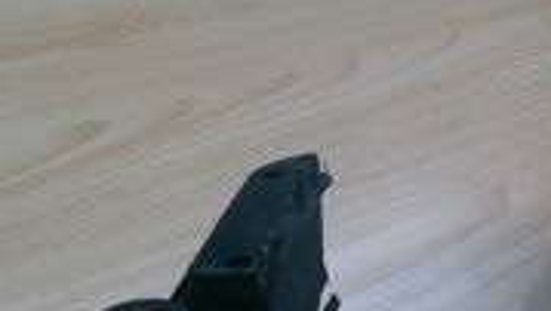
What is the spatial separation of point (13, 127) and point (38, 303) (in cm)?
9.2

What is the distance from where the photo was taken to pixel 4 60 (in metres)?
0.338

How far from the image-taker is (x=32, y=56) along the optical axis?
1.138 feet

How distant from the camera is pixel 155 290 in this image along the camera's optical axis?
0.869 feet

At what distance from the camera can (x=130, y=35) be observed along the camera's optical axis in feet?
1.297

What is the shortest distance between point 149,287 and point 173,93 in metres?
0.131

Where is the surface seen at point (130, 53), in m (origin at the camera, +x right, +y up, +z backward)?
(-0.075, 0.054, -0.381)

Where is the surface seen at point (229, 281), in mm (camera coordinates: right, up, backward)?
(-5, -13, -73)

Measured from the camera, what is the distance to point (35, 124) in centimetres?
31.1

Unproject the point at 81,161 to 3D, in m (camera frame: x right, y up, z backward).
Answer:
(-0.080, -0.003, -0.304)

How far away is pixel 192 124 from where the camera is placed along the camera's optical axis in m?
0.353

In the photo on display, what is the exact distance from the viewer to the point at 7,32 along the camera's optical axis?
35.5 cm

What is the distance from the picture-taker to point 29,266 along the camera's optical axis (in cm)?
25.4

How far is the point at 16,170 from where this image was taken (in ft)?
0.940

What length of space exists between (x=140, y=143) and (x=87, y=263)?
0.259 ft
